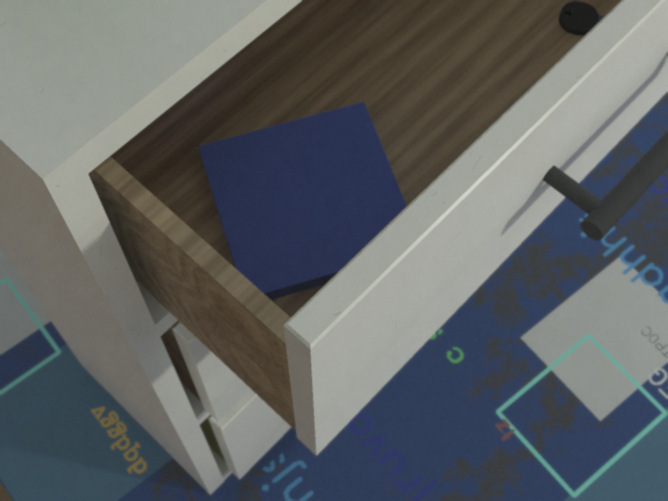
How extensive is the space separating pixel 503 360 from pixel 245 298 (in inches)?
19.02

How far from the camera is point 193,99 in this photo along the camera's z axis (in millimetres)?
458

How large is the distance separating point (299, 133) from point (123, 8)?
15.7 centimetres

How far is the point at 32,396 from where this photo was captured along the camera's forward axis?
767 millimetres

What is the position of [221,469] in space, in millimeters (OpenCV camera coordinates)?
(-86, 167, 726)

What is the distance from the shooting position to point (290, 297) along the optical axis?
453 millimetres

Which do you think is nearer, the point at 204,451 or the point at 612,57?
the point at 612,57

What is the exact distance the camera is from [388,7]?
0.531 meters

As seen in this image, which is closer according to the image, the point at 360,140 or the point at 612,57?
the point at 612,57

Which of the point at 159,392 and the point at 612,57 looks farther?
the point at 159,392

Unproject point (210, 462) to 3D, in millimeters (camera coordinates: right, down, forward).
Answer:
(-87, 149, 672)

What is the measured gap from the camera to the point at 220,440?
2.101 ft

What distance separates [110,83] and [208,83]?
0.137 metres

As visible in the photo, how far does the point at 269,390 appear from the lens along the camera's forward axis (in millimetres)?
407

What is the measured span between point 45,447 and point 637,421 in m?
0.469

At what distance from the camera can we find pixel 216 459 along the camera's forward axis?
2.394ft

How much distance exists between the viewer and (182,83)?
0.334 metres

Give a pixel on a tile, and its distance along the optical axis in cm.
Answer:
[301,197], 46.6 cm
